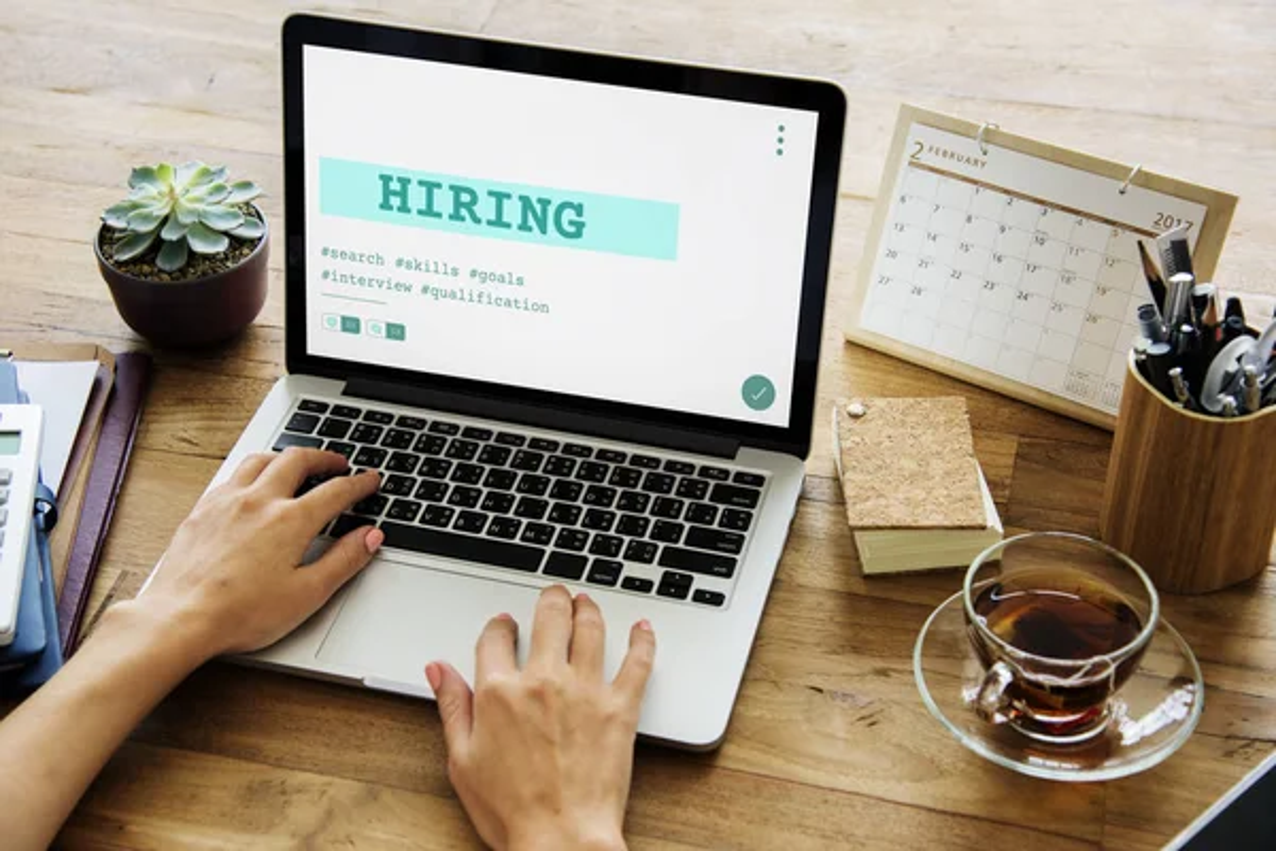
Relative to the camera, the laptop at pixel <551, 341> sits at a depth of 1396 millimeters.
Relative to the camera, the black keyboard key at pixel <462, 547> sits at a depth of 1346 millimeters.
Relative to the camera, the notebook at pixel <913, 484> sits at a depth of 1354 millimeters.
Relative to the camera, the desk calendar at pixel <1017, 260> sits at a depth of 1432 millimeters.
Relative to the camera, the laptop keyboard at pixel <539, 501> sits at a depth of 1368 millimeters.
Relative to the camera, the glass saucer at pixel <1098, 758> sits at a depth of 1248 millimeters.
